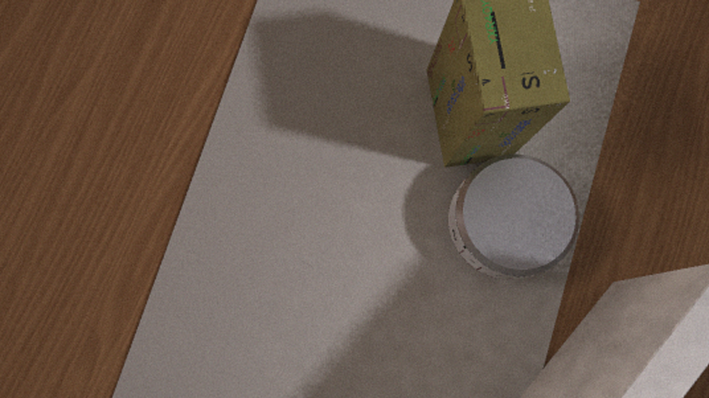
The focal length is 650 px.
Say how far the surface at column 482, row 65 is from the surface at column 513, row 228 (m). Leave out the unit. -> 0.12
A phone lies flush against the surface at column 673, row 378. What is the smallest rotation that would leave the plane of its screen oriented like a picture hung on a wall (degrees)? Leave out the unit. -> 90
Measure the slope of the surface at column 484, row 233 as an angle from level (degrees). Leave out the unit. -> 0
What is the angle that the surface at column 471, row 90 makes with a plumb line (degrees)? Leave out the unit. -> 0
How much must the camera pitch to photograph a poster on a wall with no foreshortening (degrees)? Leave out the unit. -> 77
